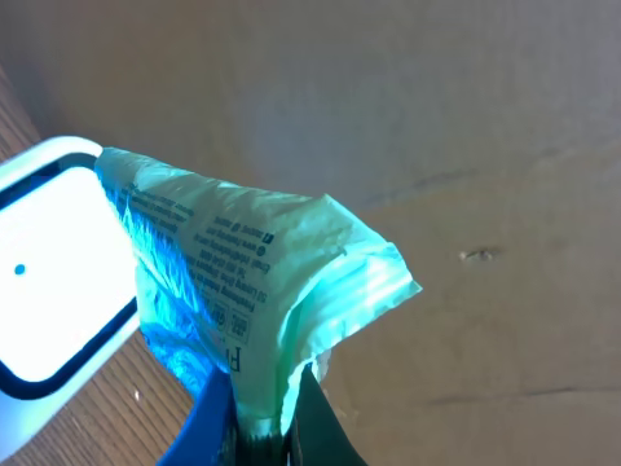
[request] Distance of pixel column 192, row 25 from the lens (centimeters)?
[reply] The camera is 22.3 centimeters from pixel column 192, row 25.
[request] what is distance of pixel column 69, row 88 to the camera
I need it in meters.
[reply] Roughly 0.256 meters from the viewpoint.
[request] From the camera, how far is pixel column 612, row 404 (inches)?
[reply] Its depth is about 9.8 inches.
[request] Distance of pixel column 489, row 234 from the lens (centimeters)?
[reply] 22.8 centimeters or so.
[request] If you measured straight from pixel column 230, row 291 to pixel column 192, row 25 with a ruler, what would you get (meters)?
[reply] Just about 0.195 meters.
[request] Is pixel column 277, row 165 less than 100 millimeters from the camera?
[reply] no
